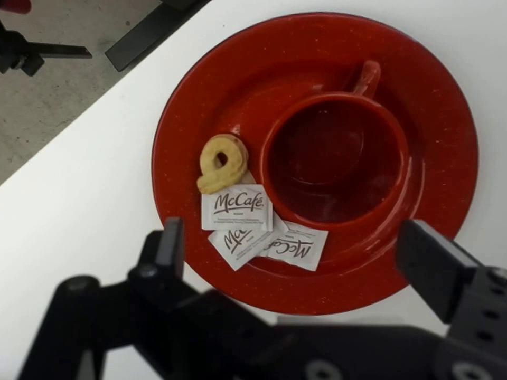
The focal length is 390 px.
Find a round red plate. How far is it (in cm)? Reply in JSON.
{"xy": [293, 57], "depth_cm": 30.4}
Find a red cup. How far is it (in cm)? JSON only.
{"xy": [335, 152], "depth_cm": 33.1}
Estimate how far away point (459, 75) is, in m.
0.311
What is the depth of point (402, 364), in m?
0.084
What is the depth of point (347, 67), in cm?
30.2
